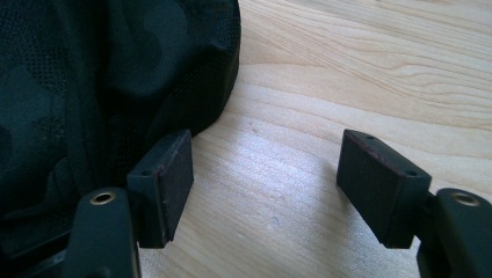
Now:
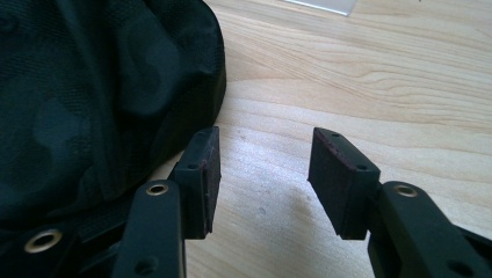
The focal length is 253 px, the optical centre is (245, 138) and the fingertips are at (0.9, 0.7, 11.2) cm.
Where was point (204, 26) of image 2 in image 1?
out of view
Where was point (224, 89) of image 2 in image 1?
[236, 73]
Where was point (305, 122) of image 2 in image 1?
[328, 117]
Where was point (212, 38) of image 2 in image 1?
[228, 8]
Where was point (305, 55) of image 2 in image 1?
[330, 40]
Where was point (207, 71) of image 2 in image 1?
[220, 46]
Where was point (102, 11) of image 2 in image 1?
out of view
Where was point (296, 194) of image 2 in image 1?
[316, 202]
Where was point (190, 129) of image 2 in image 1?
[195, 117]
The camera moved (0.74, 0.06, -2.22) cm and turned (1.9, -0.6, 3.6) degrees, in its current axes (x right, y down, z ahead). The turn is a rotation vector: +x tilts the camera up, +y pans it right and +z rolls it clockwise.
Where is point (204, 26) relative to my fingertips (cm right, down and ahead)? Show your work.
Match in image 1: out of view, so can't triangulate
Depth by eye ≈ 12.6 cm
Right of the camera = (x − centre x) × depth / focal length = (204 − 245) × 12.6 / 253 = -2.0 cm
Down from the camera = (y − centre y) × depth / focal length = (26 − 138) × 12.6 / 253 = -5.6 cm
From the fingertips = (right, down, depth) − fingertips = (-2.0, -5.6, 12.6) − (0.9, 0.7, 11.2) = (-2.9, -6.3, 1.4) cm
Between the fingers? no
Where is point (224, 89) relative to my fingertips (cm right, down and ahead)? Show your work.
Match in image 1: (236, 73)
Lens distortion: small
Corrected for the turn = (236, 73) rotated by (-1.9, 0.6, -3.6) degrees = (235, 82)
Disparity in x = 235 − 224 = 11 px
Pixels from centre = 235 − 245 = -10 px
Depth = (focal length × move right − pixels from centre × move ahead) / disparity = (253 × 0.74 − (-10) × (-2.22)) / 11 = (187.22 − 22.2) / 11 = 165.02 / 11 = 15.0 cm
Right of the camera = (x − centre x) × depth / focal length = (224 − 245) × 15.0 / 253 = -1.2 cm
Down from the camera = (y − centre y) × depth / focal length = (89 − 138) × 15.0 / 253 = -2.9 cm
From the fingertips = (right, down, depth) − fingertips = (-1.2, -2.9, 15.0) − (0.9, 0.7, 11.2) = (-2.1, -3.6, 3.8) cm
Between the fingers? no
